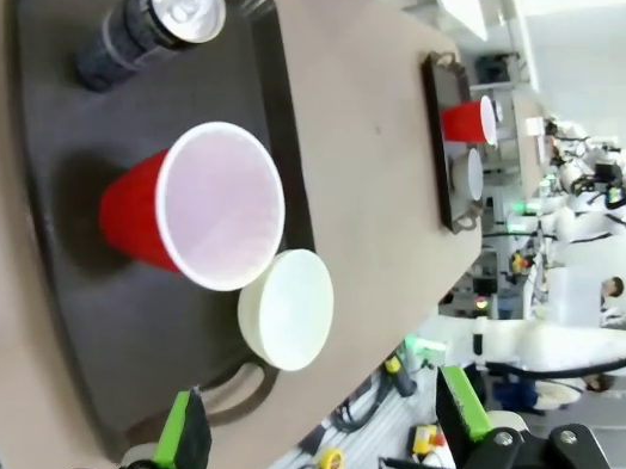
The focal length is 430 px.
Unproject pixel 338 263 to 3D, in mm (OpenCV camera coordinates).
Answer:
(34, 37, 561)

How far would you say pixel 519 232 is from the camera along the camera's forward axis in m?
2.413

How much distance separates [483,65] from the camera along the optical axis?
511.2 cm

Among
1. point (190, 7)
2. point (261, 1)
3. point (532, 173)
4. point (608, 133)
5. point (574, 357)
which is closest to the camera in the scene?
point (190, 7)

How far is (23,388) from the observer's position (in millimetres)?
236

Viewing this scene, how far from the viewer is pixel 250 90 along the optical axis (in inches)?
16.65

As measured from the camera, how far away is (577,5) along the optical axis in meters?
3.021

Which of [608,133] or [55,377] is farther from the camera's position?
[608,133]

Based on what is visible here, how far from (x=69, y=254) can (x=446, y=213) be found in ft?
2.500

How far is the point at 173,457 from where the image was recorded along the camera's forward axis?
9.4 centimetres

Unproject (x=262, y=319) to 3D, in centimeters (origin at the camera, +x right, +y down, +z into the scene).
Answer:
(-4.2, 7.1, 35.4)

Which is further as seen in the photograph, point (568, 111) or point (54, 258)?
point (568, 111)

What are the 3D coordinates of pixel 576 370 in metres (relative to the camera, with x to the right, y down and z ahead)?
(0.659, 0.341, 0.908)

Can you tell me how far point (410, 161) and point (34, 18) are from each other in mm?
628

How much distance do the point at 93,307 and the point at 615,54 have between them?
5.390m

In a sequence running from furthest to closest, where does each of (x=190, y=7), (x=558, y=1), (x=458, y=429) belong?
(x=558, y=1), (x=190, y=7), (x=458, y=429)

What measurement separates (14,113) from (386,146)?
1.770 ft

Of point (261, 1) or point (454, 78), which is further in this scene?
point (454, 78)

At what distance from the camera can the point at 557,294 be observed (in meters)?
2.653

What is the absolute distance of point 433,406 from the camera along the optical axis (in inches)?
51.04

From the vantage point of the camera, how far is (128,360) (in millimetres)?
311

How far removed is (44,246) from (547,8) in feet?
14.150

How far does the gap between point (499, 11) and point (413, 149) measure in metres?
3.952
